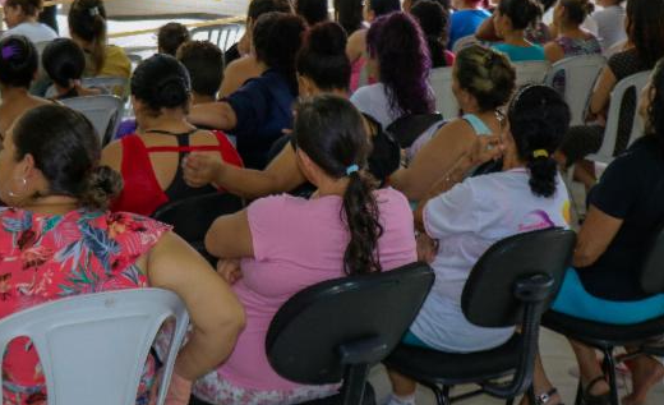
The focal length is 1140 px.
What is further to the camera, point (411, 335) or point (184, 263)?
point (411, 335)

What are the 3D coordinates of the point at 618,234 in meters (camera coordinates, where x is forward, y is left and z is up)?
(3.15, -0.77, -0.08)

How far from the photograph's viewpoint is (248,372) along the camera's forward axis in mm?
2547

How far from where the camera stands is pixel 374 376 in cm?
391

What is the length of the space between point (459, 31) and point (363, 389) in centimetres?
424

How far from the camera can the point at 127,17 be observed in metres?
14.6

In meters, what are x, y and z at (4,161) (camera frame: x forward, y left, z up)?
(2.13, 0.62, 0.08)

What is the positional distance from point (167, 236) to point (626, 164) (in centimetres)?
148

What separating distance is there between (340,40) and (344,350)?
1.54 metres

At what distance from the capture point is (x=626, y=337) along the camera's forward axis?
10.2ft

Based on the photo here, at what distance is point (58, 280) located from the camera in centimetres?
201

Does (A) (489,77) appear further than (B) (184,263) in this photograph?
Yes

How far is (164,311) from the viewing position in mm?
2042

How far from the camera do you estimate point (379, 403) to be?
353cm

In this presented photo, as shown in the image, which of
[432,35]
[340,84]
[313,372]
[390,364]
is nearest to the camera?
[313,372]

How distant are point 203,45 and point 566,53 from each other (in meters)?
2.48

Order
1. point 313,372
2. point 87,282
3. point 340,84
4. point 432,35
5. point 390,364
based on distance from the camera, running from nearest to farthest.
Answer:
point 87,282 < point 313,372 < point 390,364 < point 340,84 < point 432,35

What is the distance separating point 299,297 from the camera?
7.52 ft

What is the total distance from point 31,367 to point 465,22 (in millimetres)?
4815

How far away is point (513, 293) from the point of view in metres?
2.76

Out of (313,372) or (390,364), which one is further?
(390,364)

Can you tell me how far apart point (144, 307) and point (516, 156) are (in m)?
1.24

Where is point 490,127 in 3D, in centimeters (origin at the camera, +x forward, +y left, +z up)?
(345, -47, 23)
